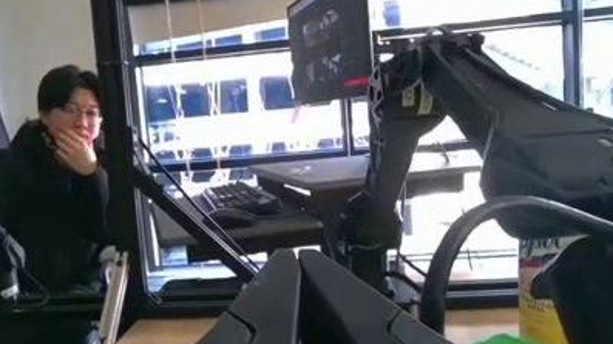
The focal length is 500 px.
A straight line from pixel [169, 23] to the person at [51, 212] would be two hundred thirty-six centimetres long.
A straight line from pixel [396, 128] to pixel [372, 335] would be forty-seven centimetres long.
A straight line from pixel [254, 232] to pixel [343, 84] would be forty-six centimetres long.
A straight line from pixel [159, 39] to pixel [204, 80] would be forty-three centimetres long.
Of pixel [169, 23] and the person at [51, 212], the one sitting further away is pixel [169, 23].
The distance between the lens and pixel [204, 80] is three hundred fifty-six centimetres.
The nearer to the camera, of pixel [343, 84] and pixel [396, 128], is pixel [396, 128].
